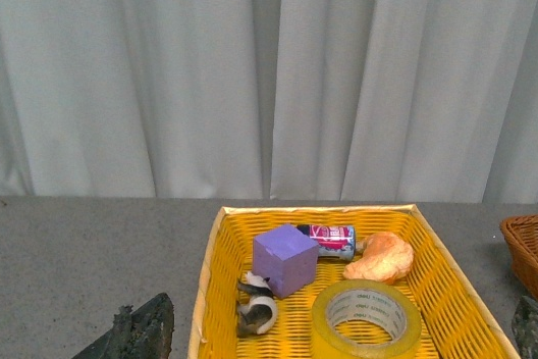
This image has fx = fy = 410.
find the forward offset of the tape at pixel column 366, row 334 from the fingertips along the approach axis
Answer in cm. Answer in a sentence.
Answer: The forward offset of the tape at pixel column 366, row 334 from the gripper's fingertips along the approach axis is 26.0 cm.
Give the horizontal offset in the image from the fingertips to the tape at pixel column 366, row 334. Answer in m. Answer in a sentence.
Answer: The left/right gap between the gripper fingers and the tape at pixel column 366, row 334 measures 0.062 m to the right.
